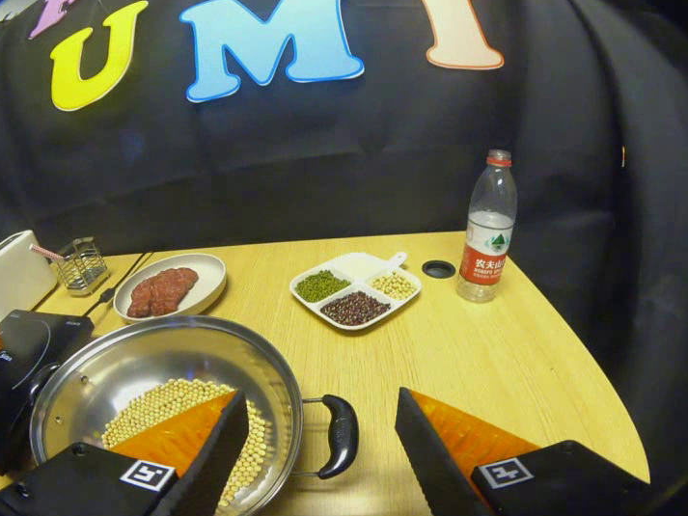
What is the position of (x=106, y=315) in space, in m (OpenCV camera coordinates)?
(-0.412, 0.112, 0.417)

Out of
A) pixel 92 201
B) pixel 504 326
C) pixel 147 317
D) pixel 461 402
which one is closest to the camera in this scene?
pixel 461 402

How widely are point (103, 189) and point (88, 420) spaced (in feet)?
2.12

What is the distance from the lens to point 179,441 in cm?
8.4

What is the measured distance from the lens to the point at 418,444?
103mm

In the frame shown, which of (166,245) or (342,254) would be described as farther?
(166,245)

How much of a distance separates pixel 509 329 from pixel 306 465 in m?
0.30

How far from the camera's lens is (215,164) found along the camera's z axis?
587 millimetres

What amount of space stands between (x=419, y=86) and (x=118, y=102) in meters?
0.66

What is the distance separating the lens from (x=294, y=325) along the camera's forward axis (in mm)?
398

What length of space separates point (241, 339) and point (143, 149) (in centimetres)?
57.9

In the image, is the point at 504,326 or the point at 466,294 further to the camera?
the point at 466,294

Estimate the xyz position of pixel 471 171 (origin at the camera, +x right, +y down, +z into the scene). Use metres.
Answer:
(0.269, -0.207, 0.590)

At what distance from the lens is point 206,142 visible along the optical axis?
22.06 inches

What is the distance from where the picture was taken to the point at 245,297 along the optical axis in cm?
46.7

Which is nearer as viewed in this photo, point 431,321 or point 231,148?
point 431,321

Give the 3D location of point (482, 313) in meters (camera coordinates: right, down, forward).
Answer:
(0.188, 0.083, 0.381)

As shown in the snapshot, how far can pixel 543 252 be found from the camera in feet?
2.01

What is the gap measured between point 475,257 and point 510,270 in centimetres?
14.6

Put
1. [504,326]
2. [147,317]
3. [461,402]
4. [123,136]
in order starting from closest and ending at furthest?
[461,402] < [504,326] < [147,317] < [123,136]

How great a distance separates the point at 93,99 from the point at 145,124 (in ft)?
0.63

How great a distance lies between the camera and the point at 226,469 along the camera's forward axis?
0.09 m

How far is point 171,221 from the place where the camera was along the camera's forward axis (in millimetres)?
647
